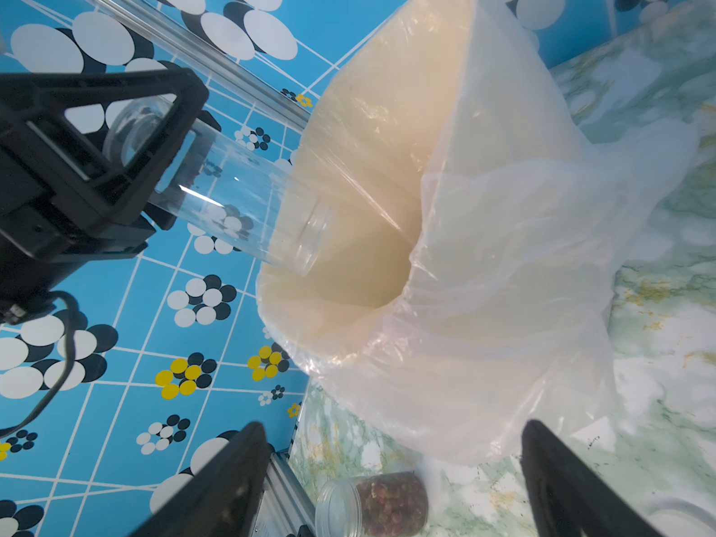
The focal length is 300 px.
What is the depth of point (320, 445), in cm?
56.1
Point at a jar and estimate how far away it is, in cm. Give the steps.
Location: (369, 510)
Endpoints: (315, 516), (427, 503)
Size in the image = √((427 − 315)² + (516 − 503)²) = 113 px
Actual size ≈ 13.3 cm
Depth = focal length × actual size / size in the image = 300 × 13.3 / 113 = 35.3 cm
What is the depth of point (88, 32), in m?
0.516
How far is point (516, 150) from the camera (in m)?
0.123
